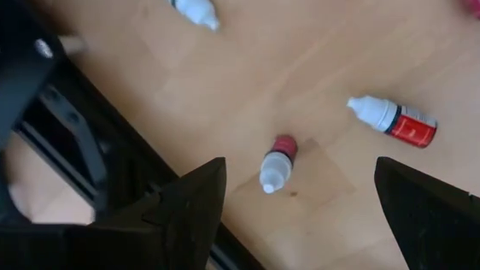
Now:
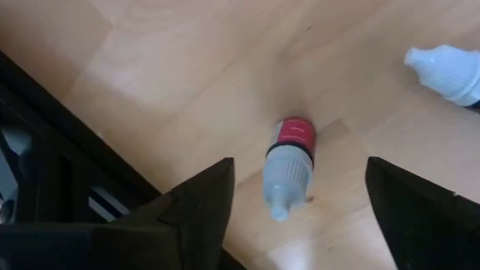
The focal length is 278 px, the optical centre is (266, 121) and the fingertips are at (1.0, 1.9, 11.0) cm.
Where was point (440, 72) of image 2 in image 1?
[365, 111]
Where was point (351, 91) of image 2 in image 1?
[318, 120]
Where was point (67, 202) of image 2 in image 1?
[134, 188]
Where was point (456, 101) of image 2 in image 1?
[376, 128]
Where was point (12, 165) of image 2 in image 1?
[103, 159]
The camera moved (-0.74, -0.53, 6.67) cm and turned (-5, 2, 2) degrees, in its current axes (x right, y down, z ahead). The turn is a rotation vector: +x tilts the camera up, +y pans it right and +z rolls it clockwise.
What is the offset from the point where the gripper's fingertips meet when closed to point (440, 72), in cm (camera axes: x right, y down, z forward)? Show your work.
Match in image 1: (365, 111)
Lens distortion: small
Corrected for the turn = (365, 111) rotated by (5, -2, -2) degrees = (354, 84)
Parallax in x = 354 - 440 = -86 px
Pixels from centre = 354 - 266 = 88 px
Depth = (focal length · move right - pixels from centre · move ahead) / parallax = (278 · (-0.74) - 88 · 6.67) / (-86) = (-205.72 - 586.96) / (-86) = -792.68 / (-86) = 9.2 cm
Right of the camera = (x - centre x) · depth / focal length = (440 - 266) · 9.2 / 278 = 5.8 cm
Down from the camera = (y - centre y) · depth / focal length = (72 - 121) · 9.2 / 278 = -1.6 cm
From the fingertips = (right, down, depth) - fingertips = (5.8, -1.6, 9.2) - (1.0, 1.9, 11.0) = (4.8, -3.5, -1.8) cm
Between the fingers? no
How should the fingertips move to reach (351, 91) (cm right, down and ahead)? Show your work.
Match in image 1: (318, 120)
Lens distortion: small
Corrected for the turn = (318, 120) rotated by (5, -2, -2) degrees = (308, 94)
Parallax in x = 308 - 351 = -43 px
Pixels from centre = 308 - 266 = 42 px
Depth = (focal length · move right - pixels from centre · move ahead) / parallax = (278 · (-0.74) - 42 · 6.67) / (-43) = (-205.72 - 280.14) / (-43) = -485.86 / (-43) = 11.3 cm
Right of the camera = (x - centre x) · depth / focal length = (351 - 266) · 11.3 / 278 = 3.5 cm
Down from the camera = (y - centre y) · depth / focal length = (91 - 121) · 11.3 / 278 = -1.2 cm
From the fingertips = (right, down, depth) - fingertips = (3.5, -1.2, 11.3) - (1.0, 1.9, 11.0) = (2.5, -3.1, 0.3) cm
Between the fingers? no
